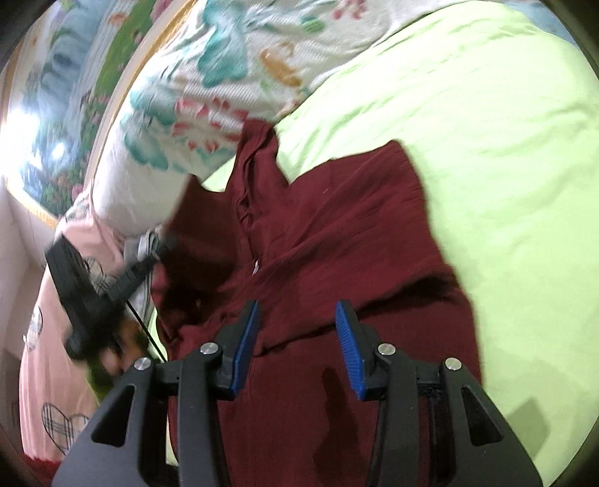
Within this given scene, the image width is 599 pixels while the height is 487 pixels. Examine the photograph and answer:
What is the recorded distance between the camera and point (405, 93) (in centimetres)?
25.0

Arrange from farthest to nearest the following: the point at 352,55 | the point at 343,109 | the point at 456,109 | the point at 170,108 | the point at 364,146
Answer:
the point at 170,108, the point at 352,55, the point at 343,109, the point at 364,146, the point at 456,109

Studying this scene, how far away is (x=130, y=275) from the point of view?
16.7 centimetres

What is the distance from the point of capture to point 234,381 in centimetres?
6.5

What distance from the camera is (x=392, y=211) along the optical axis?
0.185 meters

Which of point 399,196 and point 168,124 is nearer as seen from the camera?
point 399,196

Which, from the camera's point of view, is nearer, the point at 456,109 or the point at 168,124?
the point at 456,109

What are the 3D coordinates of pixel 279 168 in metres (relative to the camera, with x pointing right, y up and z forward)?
(-0.030, 0.136, 0.388)

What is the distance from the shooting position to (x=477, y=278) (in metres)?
0.117

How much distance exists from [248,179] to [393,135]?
11.00 inches

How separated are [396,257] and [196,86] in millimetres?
557

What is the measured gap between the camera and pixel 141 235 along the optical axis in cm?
75.3

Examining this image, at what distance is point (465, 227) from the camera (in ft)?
0.458

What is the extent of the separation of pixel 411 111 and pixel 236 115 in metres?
0.409

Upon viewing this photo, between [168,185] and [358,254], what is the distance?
2.084 feet

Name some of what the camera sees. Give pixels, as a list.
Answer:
- green sheet (505, 149)

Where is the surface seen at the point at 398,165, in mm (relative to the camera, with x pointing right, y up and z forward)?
(99, 80, 200)

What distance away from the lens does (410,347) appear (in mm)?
122
